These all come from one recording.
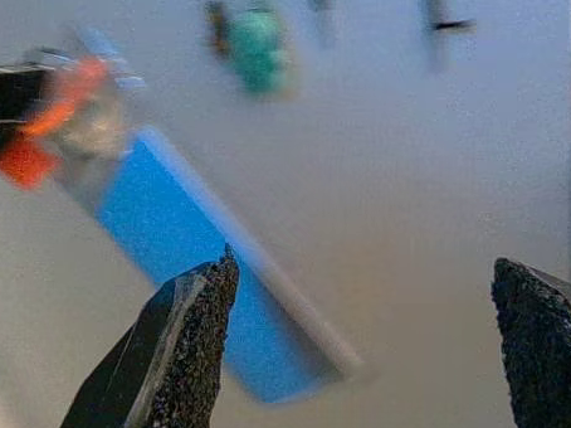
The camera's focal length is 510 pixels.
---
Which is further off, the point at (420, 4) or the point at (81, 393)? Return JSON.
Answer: {"estimate": "point at (420, 4)"}
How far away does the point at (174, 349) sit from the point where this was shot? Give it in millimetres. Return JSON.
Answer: {"estimate_mm": 78}
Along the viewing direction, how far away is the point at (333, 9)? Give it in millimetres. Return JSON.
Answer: {"estimate_mm": 495}
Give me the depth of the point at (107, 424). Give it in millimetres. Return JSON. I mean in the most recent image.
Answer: {"estimate_mm": 69}
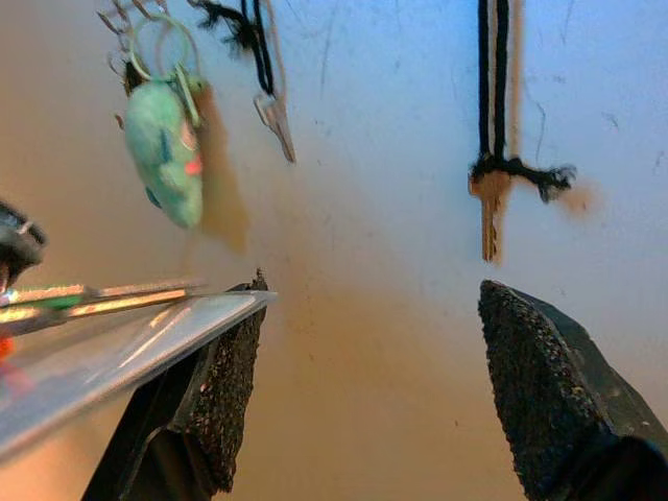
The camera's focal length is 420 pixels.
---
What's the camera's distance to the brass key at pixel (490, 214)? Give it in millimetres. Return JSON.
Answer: {"estimate_mm": 188}
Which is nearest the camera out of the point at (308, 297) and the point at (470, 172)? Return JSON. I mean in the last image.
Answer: {"estimate": "point at (470, 172)"}
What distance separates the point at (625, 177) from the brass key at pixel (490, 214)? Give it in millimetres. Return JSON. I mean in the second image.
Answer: {"estimate_mm": 52}
